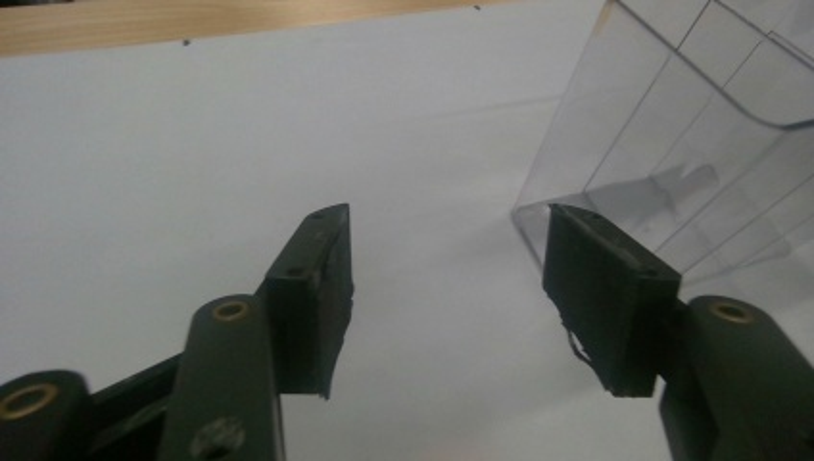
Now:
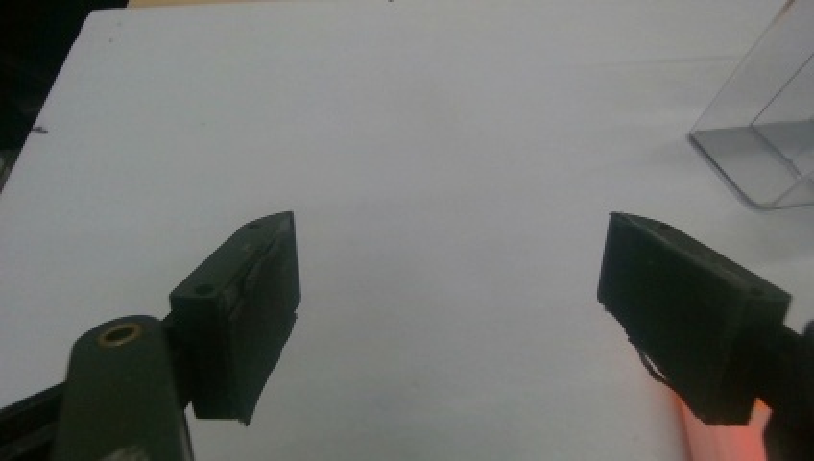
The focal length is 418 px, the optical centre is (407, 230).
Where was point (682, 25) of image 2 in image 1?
[535, 51]
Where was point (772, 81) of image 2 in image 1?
[573, 168]
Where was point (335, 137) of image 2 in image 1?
[54, 266]
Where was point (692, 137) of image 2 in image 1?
[514, 216]
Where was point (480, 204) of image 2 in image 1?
hidden
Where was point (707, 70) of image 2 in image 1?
[553, 110]
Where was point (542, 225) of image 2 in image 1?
hidden
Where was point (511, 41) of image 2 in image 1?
[327, 90]
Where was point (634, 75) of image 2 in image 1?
[467, 127]
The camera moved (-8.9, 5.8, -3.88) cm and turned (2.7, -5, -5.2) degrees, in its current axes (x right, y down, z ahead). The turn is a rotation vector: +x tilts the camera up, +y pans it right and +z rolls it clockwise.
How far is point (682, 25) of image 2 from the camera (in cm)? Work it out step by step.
In image 1: (535, 51)
Lens distortion: small
Without the rotation = (535, 51) rotated by (-2.7, 5, 5.2) degrees = (589, 83)
Parallax in x = 589 - 682 = -93 px
Pixels from centre = 589 - 407 = 182 px
Depth = (focal length · move right - pixels from centre · move ahead) / parallax = (418 · (-8.9) - 182 · (-3.88)) / (-93) = (-3720.2 - (-706.16)) / (-93) = -3014.04 / (-93) = 32.4 cm
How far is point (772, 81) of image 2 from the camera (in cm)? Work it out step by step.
In image 1: (573, 168)
Lens distortion: small
Without the rotation = (573, 168) rotated by (-2.7, 5, 5.2) degrees = (620, 203)
Parallax in x = 620 - 772 = -152 px
Pixels from centre = 620 - 407 = 213 px
Depth = (focal length · move right - pixels from centre · move ahead) / parallax = (418 · (-8.9) - 213 · (-3.88)) / (-152) = (-3720.2 - (-826.44)) / (-152) = -2893.76 / (-152) = 19.0 cm
